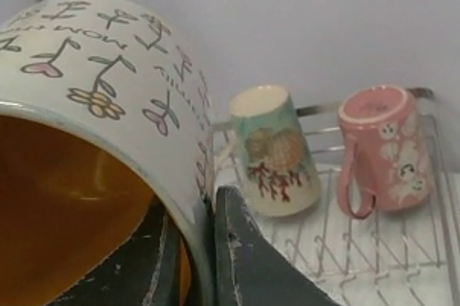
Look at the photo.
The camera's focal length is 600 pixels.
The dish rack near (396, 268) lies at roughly 62 centimeters from the camera.
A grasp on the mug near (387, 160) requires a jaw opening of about 9 centimeters.
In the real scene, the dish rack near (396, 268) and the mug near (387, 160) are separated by 11 centimeters, point to point.
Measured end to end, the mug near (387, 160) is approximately 14 centimeters.
